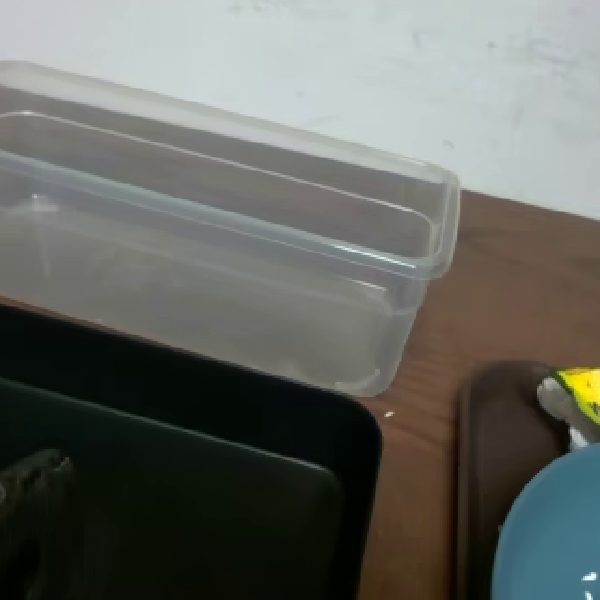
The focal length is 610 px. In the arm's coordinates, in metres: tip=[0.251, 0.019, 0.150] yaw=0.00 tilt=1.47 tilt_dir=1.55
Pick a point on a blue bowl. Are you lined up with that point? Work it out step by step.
Blue bowl: pixel (574, 526)
Where the gripper would land if it went straight down: below the image
Gap right in the image ≈ 0.118 m
Gap up in the image ≈ 0.090 m
Image right, in the arm's axes = (cos(yaw), sin(yaw)) = (cos(0.00), sin(0.00)) = (1.000, 0.000)
Image up, in the arm's axes = (-sin(yaw), cos(yaw)) = (0.000, 1.000)
Move = gap right × image right + gap up × image up = 0.118 × (1.000, 0.000) + 0.090 × (0.000, 1.000) = (0.118, 0.090) m
Target = tip + move = (0.251, 0.019) + (0.118, 0.090) = (0.369, 0.109) m
Length of the move = √(0.118² + 0.090²) = 0.148 m
Lined up (within 0.02 m)? 0.148 ≥ 0.02, so no
